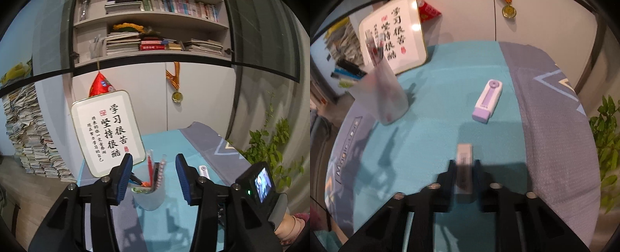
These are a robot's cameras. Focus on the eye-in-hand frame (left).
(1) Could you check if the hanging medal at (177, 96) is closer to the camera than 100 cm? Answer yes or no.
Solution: yes
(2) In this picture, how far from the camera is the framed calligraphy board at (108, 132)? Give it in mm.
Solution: I'd estimate 338 mm.
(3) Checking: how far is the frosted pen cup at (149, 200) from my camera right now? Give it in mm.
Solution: It's 203 mm away.
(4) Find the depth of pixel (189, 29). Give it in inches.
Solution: Its depth is about 27 in.
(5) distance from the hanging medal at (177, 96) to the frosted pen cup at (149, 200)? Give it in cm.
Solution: Somewhere around 56 cm.
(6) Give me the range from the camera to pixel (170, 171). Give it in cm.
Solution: About 35 cm from the camera.
